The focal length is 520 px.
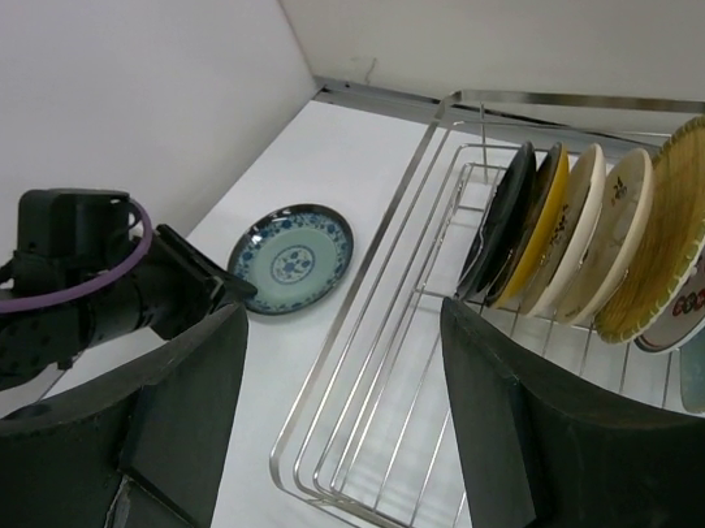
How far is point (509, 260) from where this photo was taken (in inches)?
15.14

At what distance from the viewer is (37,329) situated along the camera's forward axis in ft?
1.039

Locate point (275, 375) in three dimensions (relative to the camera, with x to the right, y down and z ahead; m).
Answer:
(-0.075, 0.108, 0.504)

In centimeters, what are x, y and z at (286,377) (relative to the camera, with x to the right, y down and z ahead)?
(-6.3, 10.9, 49.9)

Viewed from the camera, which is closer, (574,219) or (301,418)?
(574,219)

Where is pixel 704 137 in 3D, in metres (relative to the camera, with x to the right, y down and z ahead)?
(0.234, -0.084, 0.332)

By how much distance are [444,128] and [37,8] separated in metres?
0.448

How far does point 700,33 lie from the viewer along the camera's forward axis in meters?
0.429

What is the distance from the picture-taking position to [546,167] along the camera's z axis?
0.384 meters

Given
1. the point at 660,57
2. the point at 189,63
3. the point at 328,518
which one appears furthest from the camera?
the point at 189,63

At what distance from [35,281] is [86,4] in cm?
31.7

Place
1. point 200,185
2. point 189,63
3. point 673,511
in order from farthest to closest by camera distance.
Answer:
1. point 200,185
2. point 189,63
3. point 673,511

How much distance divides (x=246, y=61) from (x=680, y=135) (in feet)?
1.689

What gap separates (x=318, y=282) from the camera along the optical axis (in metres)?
0.549

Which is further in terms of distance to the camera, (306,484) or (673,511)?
(306,484)

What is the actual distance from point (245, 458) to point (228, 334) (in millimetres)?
377

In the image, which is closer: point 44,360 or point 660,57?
point 44,360

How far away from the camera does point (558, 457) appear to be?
6.2cm

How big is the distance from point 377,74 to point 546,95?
289mm

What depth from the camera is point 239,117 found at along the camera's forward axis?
69.5 centimetres

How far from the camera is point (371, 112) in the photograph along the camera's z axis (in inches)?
27.41

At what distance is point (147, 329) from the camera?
582 mm

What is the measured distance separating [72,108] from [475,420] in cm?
56.0
